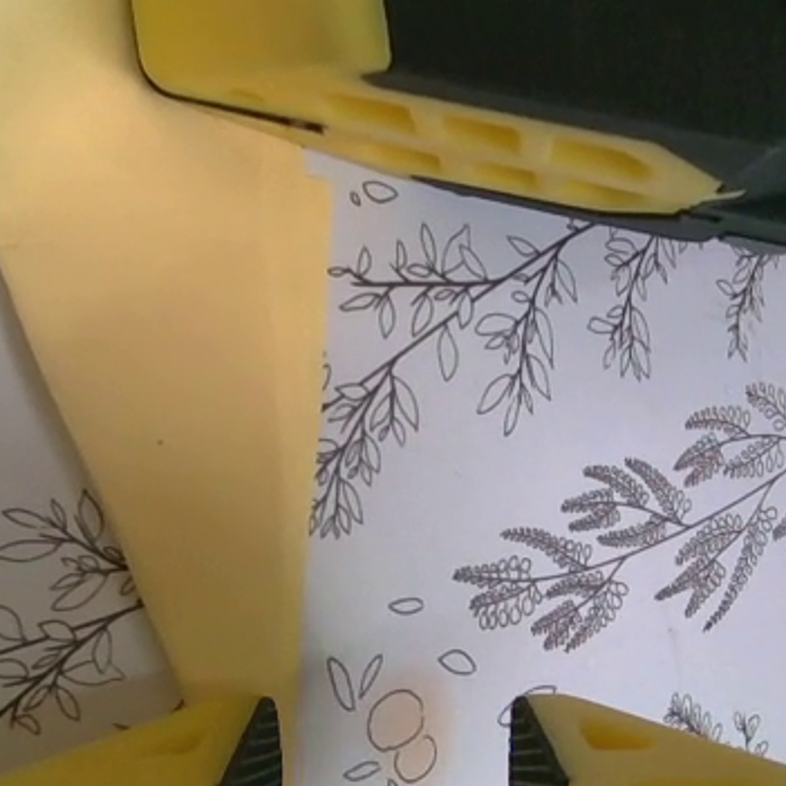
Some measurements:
Query: is it lined up with the yellow paper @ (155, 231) within 1 inch or not
(Y/N)
Result: N
Query: Work out how far the yellow paper is from the camera's viewpoint. Answer in a sentence.
Result: In this image, the depth of the yellow paper is roughly 3.9 inches.
